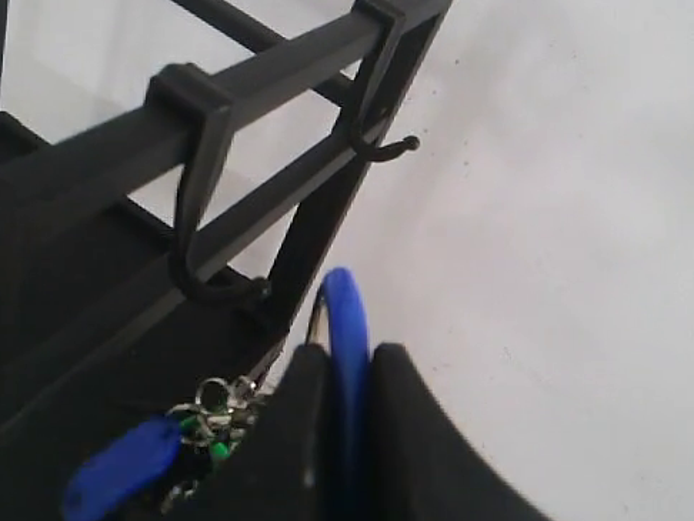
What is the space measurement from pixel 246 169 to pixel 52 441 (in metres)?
0.23

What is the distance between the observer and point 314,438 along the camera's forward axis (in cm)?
8.7

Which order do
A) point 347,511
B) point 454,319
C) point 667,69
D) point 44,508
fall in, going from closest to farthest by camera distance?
point 347,511, point 44,508, point 667,69, point 454,319

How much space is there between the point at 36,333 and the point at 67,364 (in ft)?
0.64

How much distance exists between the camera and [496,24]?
35.9cm

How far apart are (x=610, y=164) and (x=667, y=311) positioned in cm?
9.9

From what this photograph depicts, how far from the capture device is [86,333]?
0.16 metres

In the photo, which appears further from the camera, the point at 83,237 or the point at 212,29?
the point at 212,29

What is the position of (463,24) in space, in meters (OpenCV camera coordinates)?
(0.062, -0.125, 0.365)

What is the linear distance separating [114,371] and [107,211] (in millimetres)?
107

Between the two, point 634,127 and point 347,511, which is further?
point 634,127

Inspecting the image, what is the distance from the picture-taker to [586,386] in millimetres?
465

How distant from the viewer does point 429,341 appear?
0.50 meters

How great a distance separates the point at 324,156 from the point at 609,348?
0.27 m

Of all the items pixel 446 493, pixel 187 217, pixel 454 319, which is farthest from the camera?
pixel 454 319

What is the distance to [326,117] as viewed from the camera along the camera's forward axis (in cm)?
42.8

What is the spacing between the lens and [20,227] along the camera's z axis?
10.4cm

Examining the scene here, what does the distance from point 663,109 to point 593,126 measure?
3.4 centimetres

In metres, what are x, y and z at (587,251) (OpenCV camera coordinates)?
(0.140, -0.005, 0.411)

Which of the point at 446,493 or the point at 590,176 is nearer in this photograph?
the point at 446,493

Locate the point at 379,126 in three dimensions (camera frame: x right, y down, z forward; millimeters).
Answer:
(13, -55, 283)

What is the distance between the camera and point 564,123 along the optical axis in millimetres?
374

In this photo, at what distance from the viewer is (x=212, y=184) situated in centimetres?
14.8
